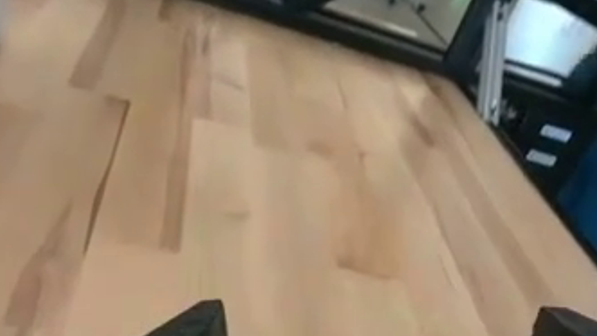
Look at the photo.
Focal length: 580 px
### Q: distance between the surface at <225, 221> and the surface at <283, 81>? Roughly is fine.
10 inches

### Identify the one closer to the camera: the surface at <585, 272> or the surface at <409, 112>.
the surface at <585, 272>

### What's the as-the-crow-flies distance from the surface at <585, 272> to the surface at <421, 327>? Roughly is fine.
8 inches

